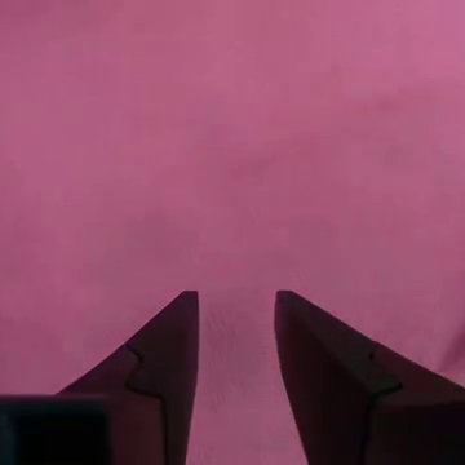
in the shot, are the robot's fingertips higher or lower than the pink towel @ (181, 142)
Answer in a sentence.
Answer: The robot's fingertips are lower in the shot.
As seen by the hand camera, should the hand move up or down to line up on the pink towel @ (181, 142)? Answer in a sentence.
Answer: Shift up, then it points at the pink towel @ (181, 142).
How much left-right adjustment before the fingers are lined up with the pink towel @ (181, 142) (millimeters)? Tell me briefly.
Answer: Should be 18 millimeters to the left.
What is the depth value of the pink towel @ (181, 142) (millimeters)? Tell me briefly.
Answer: Roughly 140 millimeters.
